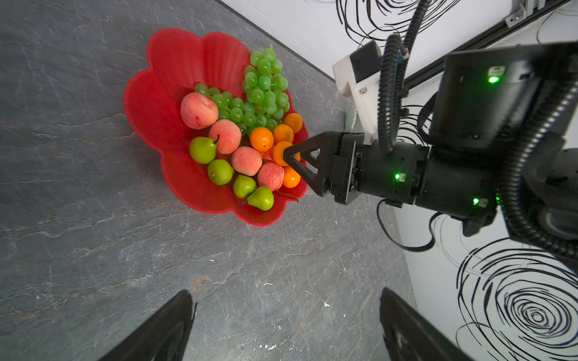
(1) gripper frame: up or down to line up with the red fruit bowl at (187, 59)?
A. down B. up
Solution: B. up
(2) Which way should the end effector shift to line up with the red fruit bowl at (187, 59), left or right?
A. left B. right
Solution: A. left
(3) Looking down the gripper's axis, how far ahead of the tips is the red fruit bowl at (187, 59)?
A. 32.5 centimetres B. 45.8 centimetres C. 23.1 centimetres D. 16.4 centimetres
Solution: C. 23.1 centimetres
